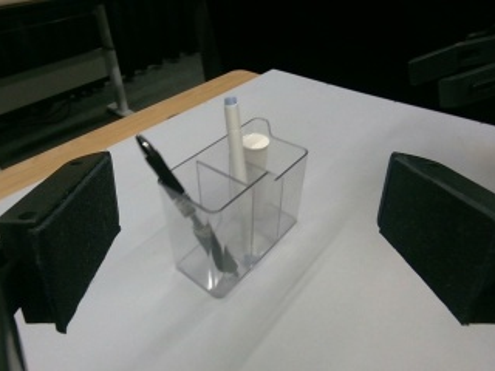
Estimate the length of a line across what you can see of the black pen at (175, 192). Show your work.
True size ≈ 13.1 cm
Edge pixels: (136, 137), (232, 272)
Size in the image = √((232 − 136)² + (272 − 137)²) = 166 px
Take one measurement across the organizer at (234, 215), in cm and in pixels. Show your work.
True size ≈ 14.8 cm
Edge pixels: (175, 258), (285, 140)
Size in the image = √((285 − 175)² + (258 − 140)²) = 161 px
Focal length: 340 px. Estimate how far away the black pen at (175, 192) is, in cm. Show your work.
Distance = focal length × true size / size in the image = 340 × 13.1 / 166 = 26.8 cm
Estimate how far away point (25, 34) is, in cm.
175.6
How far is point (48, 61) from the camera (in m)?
1.902
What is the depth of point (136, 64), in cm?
238.4
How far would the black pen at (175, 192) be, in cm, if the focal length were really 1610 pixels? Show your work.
Distance = focal length × true size / size in the image = 1610 × 13.1 / 166 = 127.1 cm
